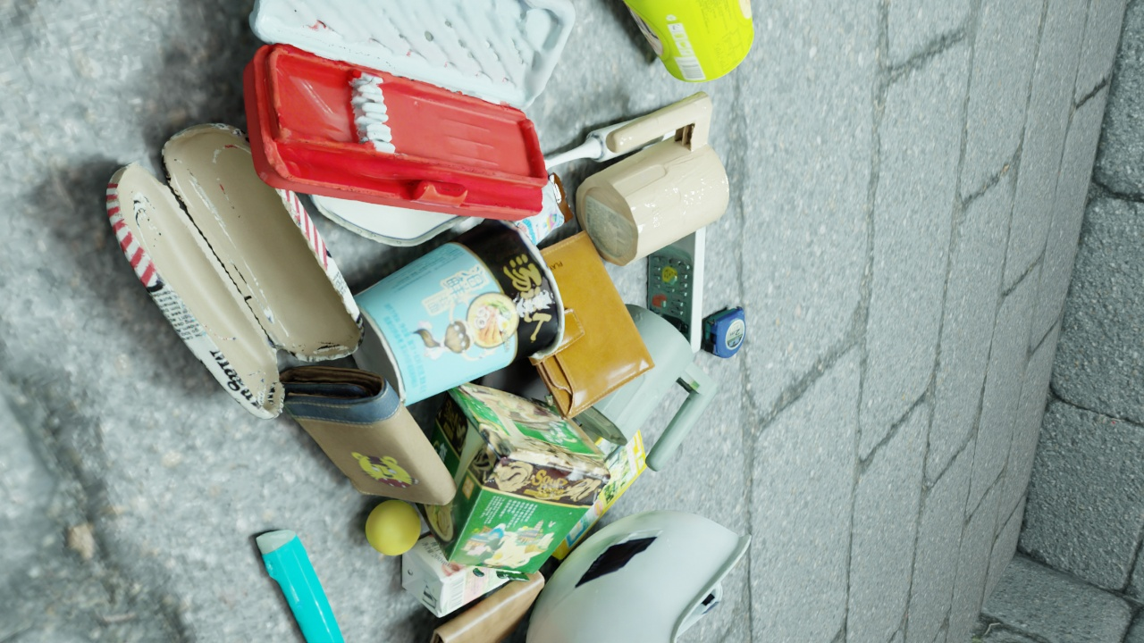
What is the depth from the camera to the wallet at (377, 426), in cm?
53.9
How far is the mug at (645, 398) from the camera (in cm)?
74.4
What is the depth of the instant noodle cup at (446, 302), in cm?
55.6
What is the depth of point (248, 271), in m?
0.41
